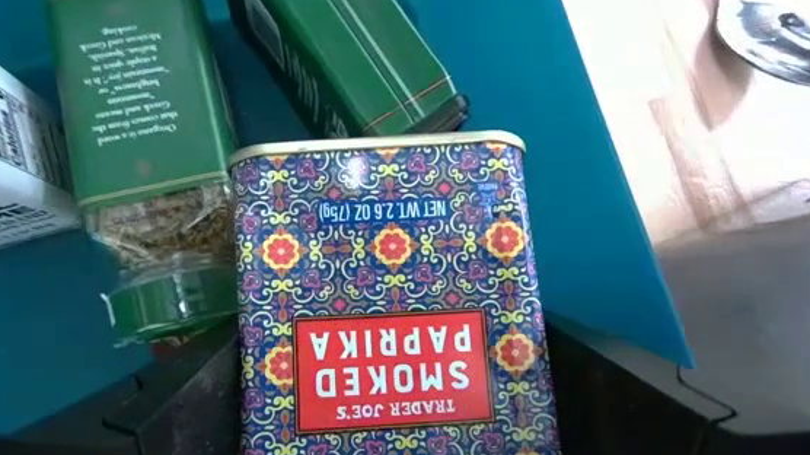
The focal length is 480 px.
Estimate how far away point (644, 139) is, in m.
0.20
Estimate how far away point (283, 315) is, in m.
0.09
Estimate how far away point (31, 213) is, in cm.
14.0
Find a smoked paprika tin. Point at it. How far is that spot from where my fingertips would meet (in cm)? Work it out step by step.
Where the fingertips would meet: pixel (402, 337), depth ≈ 10.9 cm
Smoked paprika tin: pixel (398, 413), depth ≈ 8.4 cm
Forward = object depth − fingertip depth = 8.4 − 10.9 = -2.5 cm
Right of the fingertips ≈ -0.3 cm
Down from the fingertips ≈ 0.9 cm
Straight-line distance = √(forward² + right² + down²) = √((-2.5)² + (-0.3)² + 0.9²) = 2.7 cm
